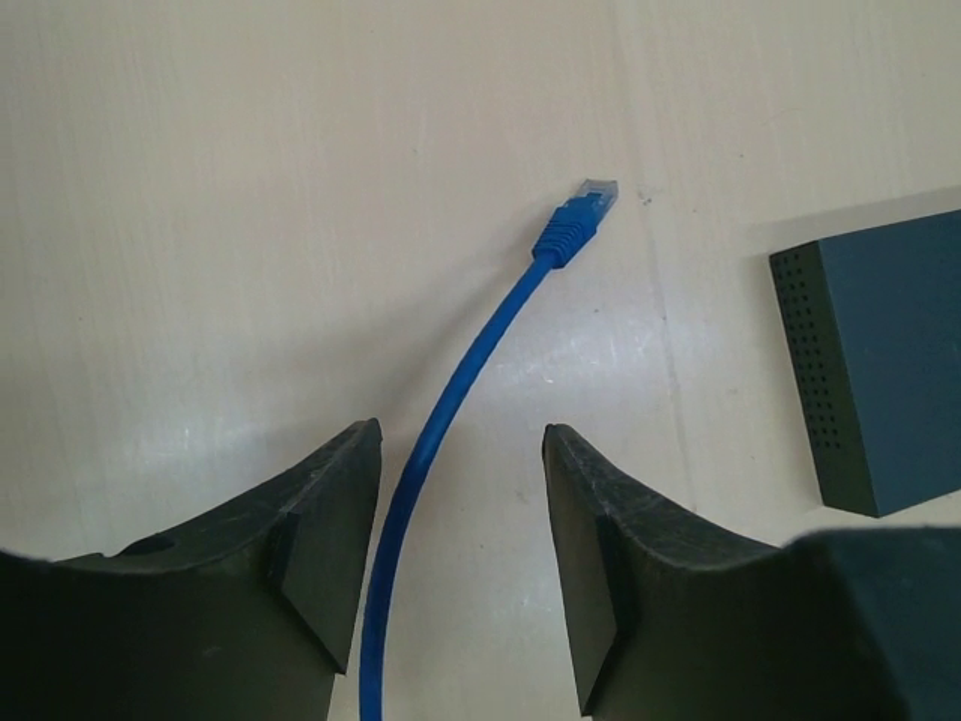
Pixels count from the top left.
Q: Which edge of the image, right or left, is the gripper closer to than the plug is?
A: left
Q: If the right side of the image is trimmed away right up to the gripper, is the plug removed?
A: yes
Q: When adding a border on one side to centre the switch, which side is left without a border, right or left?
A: left
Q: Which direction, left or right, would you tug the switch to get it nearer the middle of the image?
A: left
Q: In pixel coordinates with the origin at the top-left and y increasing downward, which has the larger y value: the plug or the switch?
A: the switch
